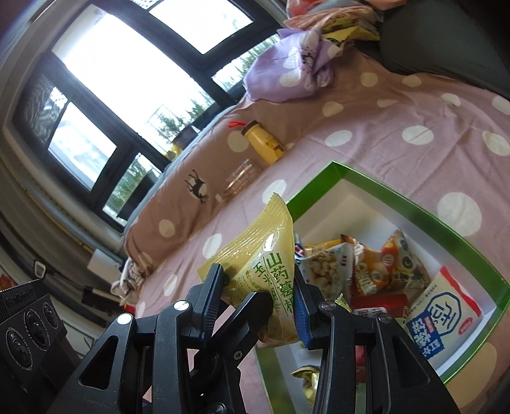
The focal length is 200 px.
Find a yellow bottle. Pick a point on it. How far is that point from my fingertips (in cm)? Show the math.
Where the fingertips would meet: pixel (255, 272), depth ≈ 12.9 cm
Yellow bottle: pixel (268, 147), depth ≈ 53.2 cm
Forward = object depth - fingertip depth = 53.2 - 12.9 = 40.3 cm
Right of the fingertips ≈ 4.0 cm
Down from the fingertips ≈ -23.7 cm
Distance = sqrt(forward^2 + right^2 + down^2) = sqrt(40.3^2 + 4.0^2 + (-23.7)^2) = 46.9 cm
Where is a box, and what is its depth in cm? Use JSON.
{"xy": [340, 200], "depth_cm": 28.4}
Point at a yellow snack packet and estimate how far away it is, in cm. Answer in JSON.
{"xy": [257, 260], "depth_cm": 10.5}
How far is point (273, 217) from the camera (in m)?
0.119
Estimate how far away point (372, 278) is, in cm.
15.4
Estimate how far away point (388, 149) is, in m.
0.279
